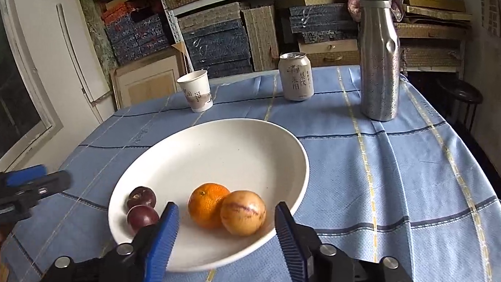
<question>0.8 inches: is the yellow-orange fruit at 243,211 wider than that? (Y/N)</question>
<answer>Y.</answer>
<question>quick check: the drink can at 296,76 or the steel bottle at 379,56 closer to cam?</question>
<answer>The steel bottle.</answer>
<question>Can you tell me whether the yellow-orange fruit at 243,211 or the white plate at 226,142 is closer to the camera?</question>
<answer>The yellow-orange fruit.</answer>
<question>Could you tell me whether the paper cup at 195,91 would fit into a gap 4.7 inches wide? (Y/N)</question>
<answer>Y.</answer>
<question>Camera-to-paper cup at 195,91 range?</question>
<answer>Around 19 inches.</answer>
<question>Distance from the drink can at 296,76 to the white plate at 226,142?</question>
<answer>Around 7 inches.</answer>
